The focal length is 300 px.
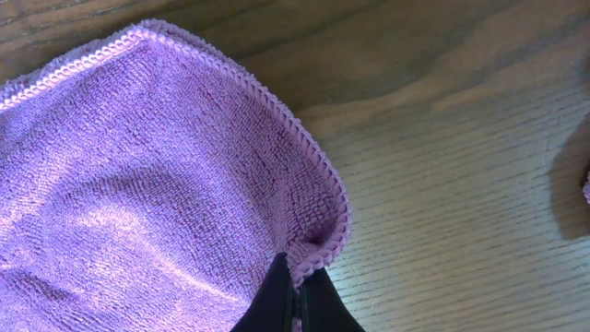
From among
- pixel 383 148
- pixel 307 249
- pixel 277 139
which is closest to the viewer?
pixel 307 249

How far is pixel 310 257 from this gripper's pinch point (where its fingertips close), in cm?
1.7

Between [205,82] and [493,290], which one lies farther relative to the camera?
[493,290]

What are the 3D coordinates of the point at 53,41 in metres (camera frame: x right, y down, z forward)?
(-0.106, -0.055, 0.132)

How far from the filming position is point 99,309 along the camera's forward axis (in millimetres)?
148

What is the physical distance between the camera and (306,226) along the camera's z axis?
3.82 inches

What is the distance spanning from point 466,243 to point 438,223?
0.066 ft

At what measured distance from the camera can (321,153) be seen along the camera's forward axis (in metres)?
0.108

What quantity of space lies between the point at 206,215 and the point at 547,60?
17.2 centimetres

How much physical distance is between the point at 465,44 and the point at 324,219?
106 mm

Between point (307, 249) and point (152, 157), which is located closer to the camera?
point (307, 249)

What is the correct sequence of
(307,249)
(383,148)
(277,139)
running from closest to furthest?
(307,249), (277,139), (383,148)

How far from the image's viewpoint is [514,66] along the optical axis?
0.136 m

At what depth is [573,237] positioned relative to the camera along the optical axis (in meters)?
0.156

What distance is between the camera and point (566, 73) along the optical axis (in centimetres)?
13.7

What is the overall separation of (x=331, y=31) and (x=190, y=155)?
8.4cm

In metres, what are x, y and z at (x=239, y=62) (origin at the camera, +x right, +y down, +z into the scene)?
(-0.024, -0.046, 0.135)

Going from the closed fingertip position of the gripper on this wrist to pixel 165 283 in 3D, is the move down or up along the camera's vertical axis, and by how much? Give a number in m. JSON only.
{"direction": "down", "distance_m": 0.023}

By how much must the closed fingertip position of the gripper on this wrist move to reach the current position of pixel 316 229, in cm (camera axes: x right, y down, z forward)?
(0.8, -1.4, 0.1)

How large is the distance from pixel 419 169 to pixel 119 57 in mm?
146

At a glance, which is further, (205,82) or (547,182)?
(547,182)

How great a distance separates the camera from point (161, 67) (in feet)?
0.419

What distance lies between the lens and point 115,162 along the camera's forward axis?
13.6 centimetres

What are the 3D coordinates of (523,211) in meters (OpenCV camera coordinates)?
(0.119, 0.024, 0.153)

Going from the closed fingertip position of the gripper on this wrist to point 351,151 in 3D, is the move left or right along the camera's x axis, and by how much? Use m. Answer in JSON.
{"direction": "right", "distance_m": 0.029}

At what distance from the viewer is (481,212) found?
153 millimetres

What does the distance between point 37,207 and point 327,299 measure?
14.7cm
